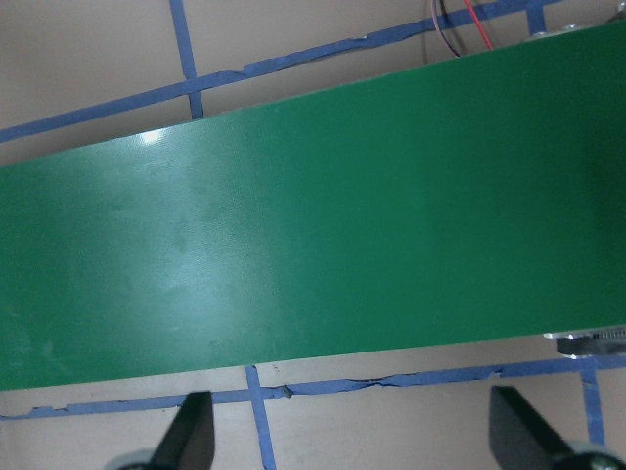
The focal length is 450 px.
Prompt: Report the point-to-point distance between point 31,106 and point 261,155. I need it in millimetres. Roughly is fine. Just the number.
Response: 229

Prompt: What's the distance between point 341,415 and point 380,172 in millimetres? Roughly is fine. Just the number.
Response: 198

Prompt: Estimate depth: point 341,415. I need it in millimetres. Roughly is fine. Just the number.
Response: 345

